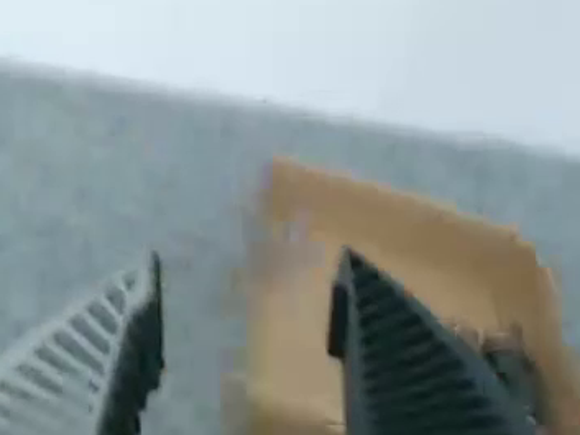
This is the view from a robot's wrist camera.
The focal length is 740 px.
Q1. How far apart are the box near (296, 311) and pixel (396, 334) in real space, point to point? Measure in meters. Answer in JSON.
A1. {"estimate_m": 0.244}

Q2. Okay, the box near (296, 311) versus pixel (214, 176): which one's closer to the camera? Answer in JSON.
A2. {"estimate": "box near (296, 311)"}

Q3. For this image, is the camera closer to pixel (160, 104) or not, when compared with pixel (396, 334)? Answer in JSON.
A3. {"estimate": false}

